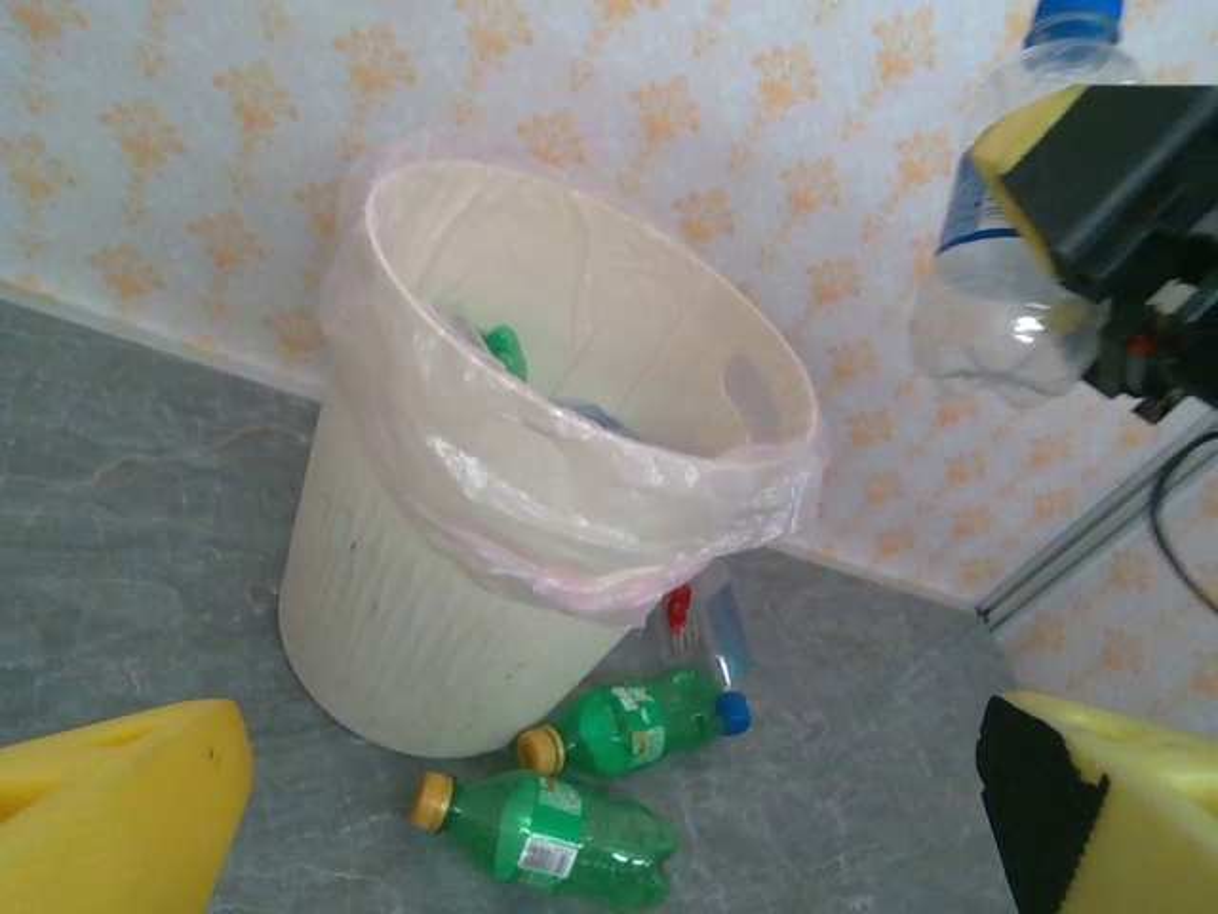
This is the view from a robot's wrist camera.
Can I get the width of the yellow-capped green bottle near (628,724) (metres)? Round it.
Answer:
~0.06m.
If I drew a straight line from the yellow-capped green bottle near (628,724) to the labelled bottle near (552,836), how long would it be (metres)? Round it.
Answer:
~0.10m.
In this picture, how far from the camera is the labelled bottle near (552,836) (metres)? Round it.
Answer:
~0.42m.
